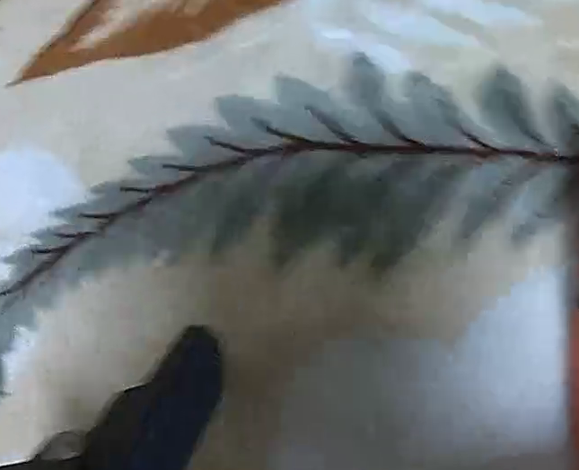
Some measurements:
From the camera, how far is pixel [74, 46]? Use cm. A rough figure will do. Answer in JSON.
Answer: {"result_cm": 22}
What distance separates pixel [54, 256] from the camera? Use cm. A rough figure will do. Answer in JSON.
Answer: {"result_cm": 17}
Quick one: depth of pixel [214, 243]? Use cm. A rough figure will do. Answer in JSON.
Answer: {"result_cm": 15}
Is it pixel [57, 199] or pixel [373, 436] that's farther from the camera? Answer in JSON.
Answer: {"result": "pixel [57, 199]"}
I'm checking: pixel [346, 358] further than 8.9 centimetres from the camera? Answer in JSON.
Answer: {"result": true}
